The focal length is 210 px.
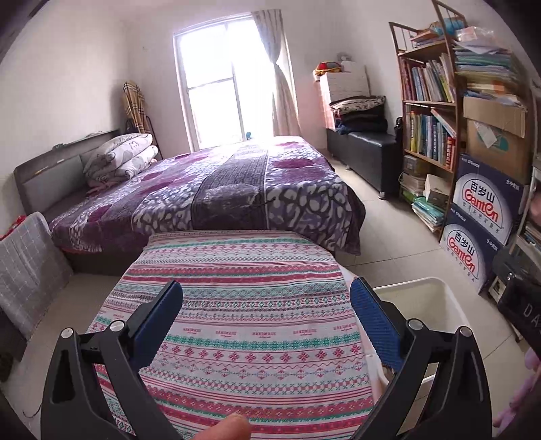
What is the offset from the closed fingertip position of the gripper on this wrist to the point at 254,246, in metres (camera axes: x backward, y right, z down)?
(-0.422, -0.031, 0.024)

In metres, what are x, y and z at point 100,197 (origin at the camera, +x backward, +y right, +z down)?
(-1.153, -1.208, -0.194)

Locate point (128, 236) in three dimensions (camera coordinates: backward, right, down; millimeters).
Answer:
(-722, -565, 51)

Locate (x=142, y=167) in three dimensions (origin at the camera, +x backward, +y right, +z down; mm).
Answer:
(-1609, -1136, -522)

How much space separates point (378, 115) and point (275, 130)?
1236 millimetres

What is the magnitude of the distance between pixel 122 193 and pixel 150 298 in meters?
0.981

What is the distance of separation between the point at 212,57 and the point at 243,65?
44.1 centimetres

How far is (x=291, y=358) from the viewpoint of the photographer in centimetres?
27.9

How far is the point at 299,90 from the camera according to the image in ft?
6.921

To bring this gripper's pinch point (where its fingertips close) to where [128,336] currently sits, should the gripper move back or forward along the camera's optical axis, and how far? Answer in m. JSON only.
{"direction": "back", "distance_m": 0.071}

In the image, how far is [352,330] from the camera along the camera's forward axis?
29.8cm

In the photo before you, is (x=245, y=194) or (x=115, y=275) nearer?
(x=245, y=194)

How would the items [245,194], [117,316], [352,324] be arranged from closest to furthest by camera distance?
[352,324], [117,316], [245,194]

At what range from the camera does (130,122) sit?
76.42 inches

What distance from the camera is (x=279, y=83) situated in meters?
2.050

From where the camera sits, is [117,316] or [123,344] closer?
[123,344]

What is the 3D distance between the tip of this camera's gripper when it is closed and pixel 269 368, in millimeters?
233

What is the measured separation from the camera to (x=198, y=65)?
2039 millimetres

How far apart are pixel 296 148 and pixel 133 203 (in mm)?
941

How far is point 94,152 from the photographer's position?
1256 millimetres

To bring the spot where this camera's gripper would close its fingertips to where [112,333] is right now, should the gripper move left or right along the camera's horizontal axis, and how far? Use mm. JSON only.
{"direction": "left", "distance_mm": 59}

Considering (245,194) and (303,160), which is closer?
(245,194)

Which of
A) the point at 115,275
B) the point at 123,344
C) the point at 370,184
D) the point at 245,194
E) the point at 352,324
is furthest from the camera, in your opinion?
the point at 370,184

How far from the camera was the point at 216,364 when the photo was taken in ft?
0.916

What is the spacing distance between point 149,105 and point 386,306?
3.154 m

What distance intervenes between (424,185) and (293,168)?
0.776 metres

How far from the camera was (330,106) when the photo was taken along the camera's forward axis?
169.9 centimetres
